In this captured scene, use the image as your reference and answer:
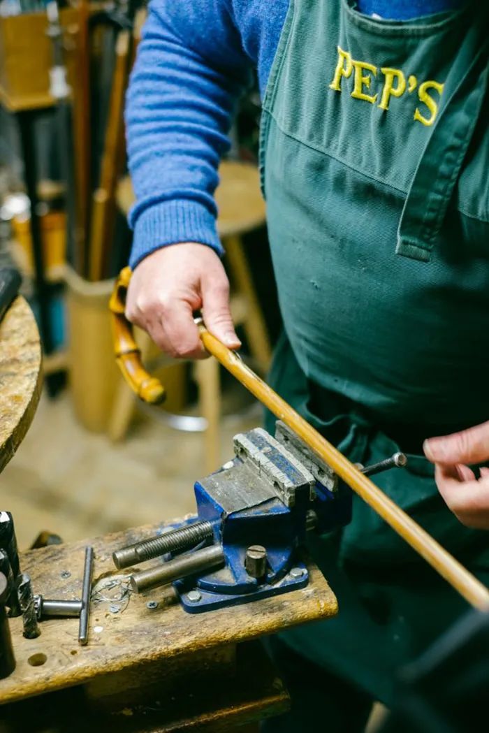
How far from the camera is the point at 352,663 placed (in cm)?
122

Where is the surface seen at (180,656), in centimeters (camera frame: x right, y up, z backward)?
(-7, -32, -88)

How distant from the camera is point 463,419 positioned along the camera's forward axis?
1.03 meters

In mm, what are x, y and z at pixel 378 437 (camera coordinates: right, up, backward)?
(188, -100, -1109)

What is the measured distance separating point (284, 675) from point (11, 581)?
0.66m

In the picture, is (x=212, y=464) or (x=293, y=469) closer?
(x=293, y=469)

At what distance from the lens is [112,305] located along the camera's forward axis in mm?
1187

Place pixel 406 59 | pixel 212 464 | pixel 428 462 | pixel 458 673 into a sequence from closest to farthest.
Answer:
pixel 458 673 < pixel 406 59 < pixel 428 462 < pixel 212 464

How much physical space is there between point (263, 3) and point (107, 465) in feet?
5.85

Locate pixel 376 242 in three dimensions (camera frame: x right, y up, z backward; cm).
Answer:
(15, 14, -91)

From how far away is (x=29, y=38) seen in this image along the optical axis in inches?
89.3

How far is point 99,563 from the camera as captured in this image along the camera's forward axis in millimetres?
956

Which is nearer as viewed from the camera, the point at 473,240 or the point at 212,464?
the point at 473,240

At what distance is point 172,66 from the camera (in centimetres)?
121

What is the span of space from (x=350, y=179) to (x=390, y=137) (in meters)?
0.07

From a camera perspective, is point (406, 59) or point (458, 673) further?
point (406, 59)

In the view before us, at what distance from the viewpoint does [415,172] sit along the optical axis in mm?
833

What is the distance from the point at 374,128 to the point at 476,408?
1.22 feet

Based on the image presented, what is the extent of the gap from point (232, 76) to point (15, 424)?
0.66 meters

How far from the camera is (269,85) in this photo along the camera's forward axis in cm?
102

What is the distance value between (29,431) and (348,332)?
187 cm

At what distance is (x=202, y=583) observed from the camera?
2.88 feet

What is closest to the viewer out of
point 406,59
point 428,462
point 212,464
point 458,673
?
point 458,673
